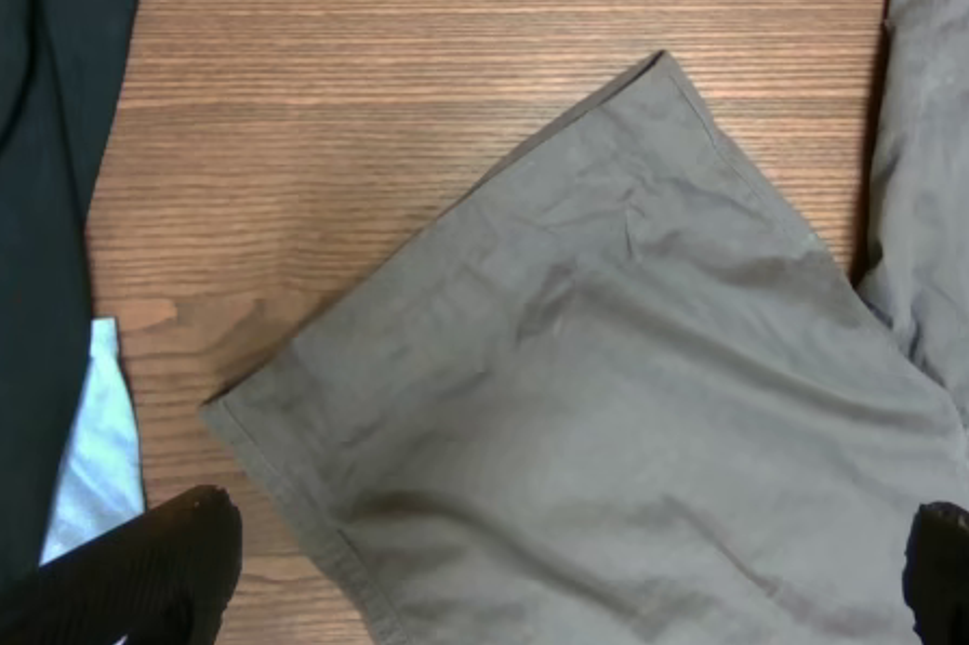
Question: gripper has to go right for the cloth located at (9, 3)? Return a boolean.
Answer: False

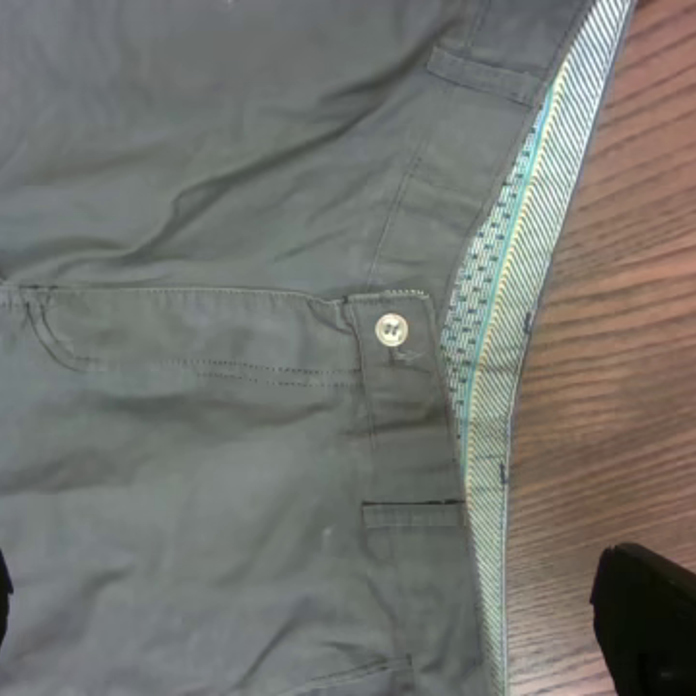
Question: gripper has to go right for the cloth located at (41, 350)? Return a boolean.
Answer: False

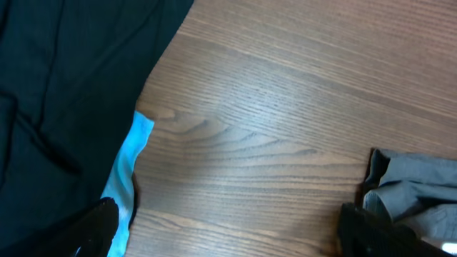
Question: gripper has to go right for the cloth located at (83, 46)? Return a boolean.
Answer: False

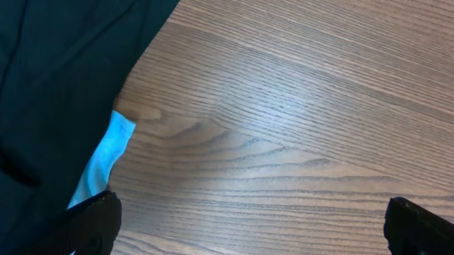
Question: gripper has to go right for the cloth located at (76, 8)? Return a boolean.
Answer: False

